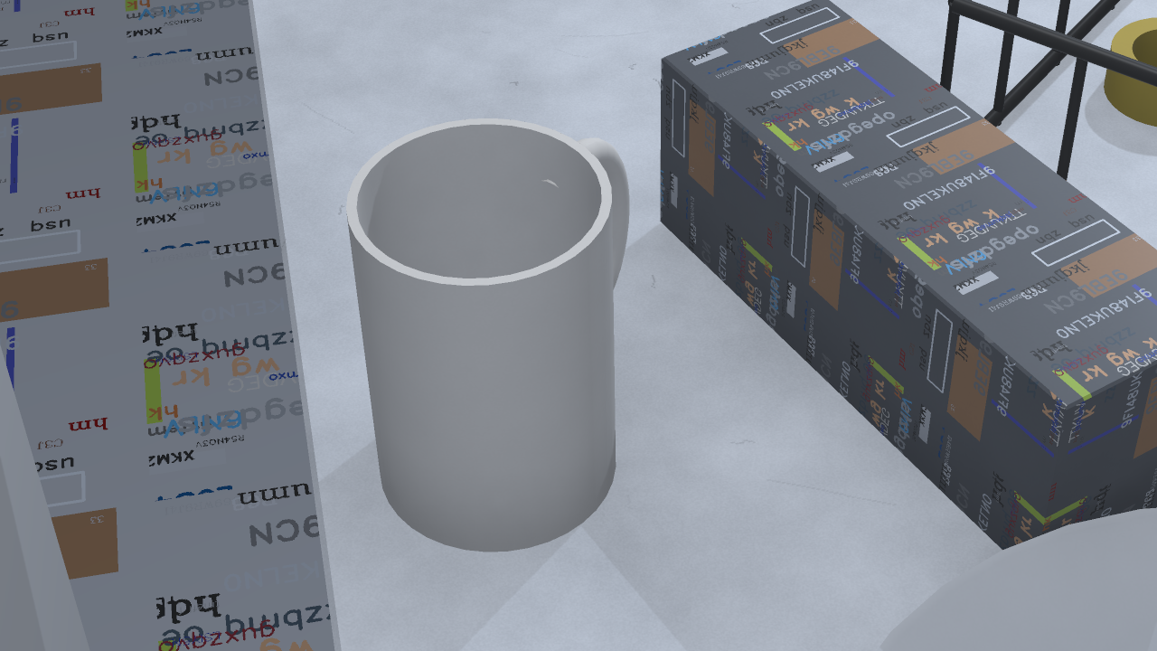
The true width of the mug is 7 centimetres.
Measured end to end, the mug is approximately 13 centimetres.
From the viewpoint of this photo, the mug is 57 centimetres away.
